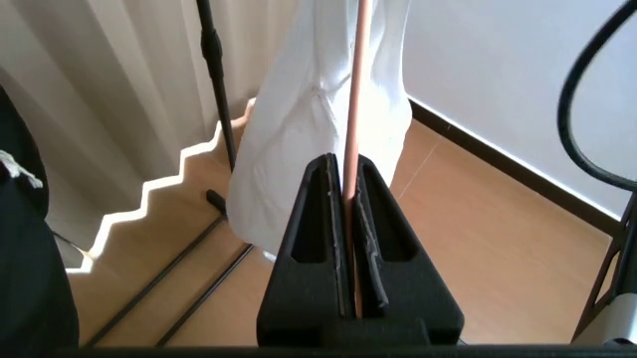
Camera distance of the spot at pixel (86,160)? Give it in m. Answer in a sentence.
Looking through the camera, the spot at pixel (86,160) is about 0.932 metres away.
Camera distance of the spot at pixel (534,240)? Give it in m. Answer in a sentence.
Looking through the camera, the spot at pixel (534,240) is about 1.291 metres away.
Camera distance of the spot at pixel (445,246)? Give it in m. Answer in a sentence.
Looking through the camera, the spot at pixel (445,246) is about 1.244 metres away.
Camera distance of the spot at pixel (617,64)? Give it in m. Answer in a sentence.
Looking through the camera, the spot at pixel (617,64) is about 0.943 metres away.
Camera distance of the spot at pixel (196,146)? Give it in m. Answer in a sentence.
Looking through the camera, the spot at pixel (196,146) is about 1.311 metres away.
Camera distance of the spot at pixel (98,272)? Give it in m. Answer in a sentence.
Looking through the camera, the spot at pixel (98,272) is about 1.072 metres away.
